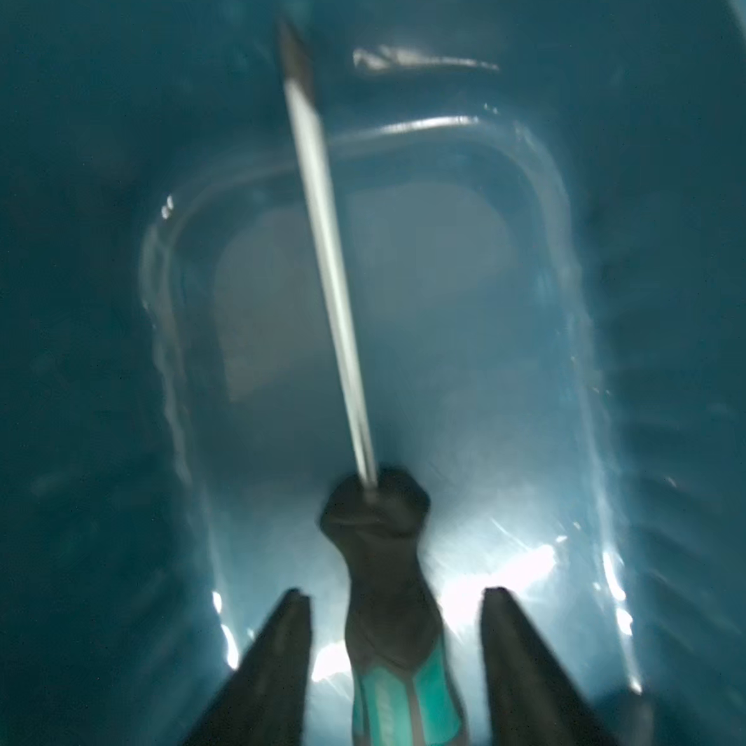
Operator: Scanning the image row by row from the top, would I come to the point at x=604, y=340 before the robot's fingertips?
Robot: Yes.
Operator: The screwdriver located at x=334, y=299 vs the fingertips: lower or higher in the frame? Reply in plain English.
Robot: In the frame, the screwdriver located at x=334, y=299 appears higher than the fingertips.
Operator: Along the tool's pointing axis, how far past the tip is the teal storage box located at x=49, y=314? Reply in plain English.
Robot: Moving straight along its axis, the tool tip reaches the level of the teal storage box located at x=49, y=314 after 3.4 centimetres.
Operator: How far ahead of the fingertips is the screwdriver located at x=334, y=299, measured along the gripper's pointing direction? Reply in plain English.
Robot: The approach depth from the fingertips to the screwdriver located at x=334, y=299 is about 6.2 centimetres.
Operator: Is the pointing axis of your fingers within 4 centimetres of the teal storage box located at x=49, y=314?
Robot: no
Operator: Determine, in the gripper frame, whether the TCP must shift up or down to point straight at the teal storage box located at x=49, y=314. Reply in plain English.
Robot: In the gripper's frame, the vertical direction toward the teal storage box located at x=49, y=314 is up.
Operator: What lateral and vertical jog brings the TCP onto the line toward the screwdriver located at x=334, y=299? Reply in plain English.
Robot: Aiming the tool tip at the screwdriver located at x=334, y=299 without moving forward requires 1.8 centimetres left and 4.5 centimetres up.
